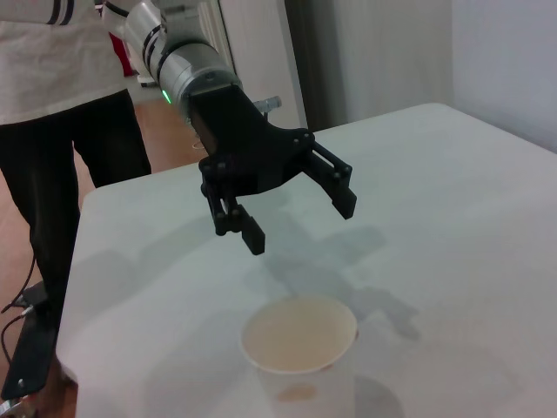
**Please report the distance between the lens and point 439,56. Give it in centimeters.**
101.6 centimeters, roughly.

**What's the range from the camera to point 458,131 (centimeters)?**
That's 83.0 centimeters.

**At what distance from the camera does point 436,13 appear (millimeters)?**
Approximately 988 millimeters.

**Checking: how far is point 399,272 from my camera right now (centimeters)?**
About 53.6 centimeters from the camera.

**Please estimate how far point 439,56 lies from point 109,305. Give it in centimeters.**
Around 76.9 centimeters.

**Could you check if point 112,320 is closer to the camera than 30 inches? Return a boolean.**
true

